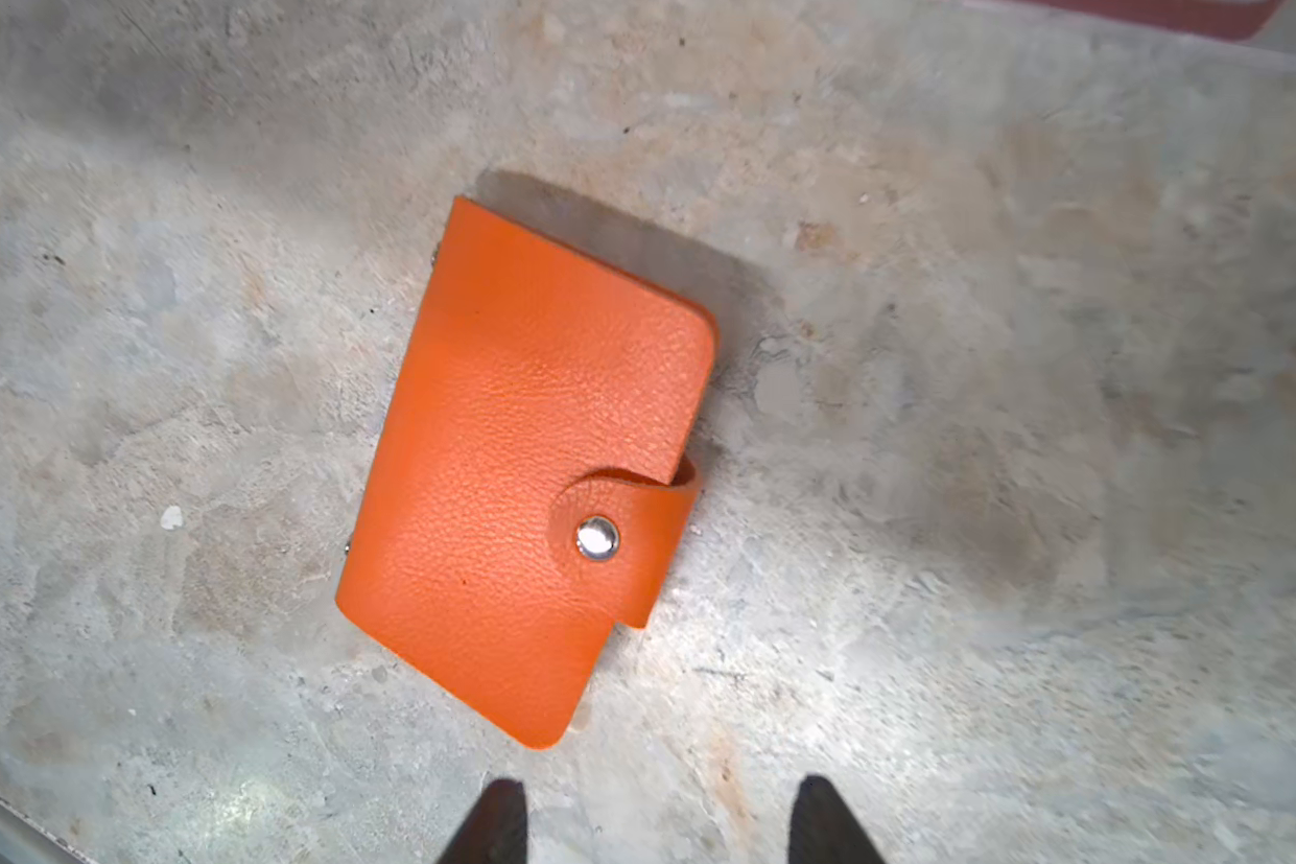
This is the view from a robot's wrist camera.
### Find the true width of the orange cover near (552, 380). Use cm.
The width of the orange cover near (552, 380) is 7.8 cm.

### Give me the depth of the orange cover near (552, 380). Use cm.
The camera is separated from the orange cover near (552, 380) by 16.0 cm.

